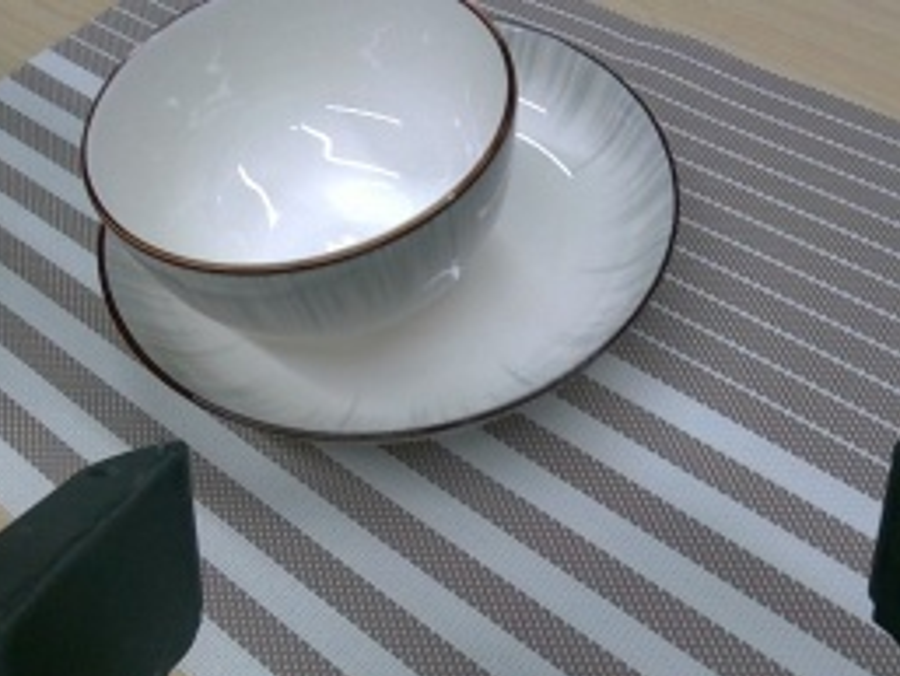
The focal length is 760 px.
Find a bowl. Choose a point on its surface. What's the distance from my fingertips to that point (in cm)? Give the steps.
Where the fingertips would meet: pixel (528, 464), depth: about 11.2 cm
Bowl: pixel (337, 85), depth: about 21.7 cm
Ahead = object depth - fingertip depth = 21.7 - 11.2 = 10.5 cm
Right of the fingertips: about -4.6 cm
Down from the fingertips: about -10.2 cm
Distance = sqrt(ahead^2 + right^2 + down^2) = sqrt(10.5^2 + (-4.6)^2 + (-10.2)^2) = 15.3 cm
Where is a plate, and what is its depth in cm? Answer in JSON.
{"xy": [565, 271], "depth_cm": 25.0}
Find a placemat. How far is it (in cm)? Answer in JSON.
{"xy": [544, 639], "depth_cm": 20.1}
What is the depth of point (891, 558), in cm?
8.7
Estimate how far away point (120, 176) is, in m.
0.20
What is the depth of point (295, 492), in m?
0.23
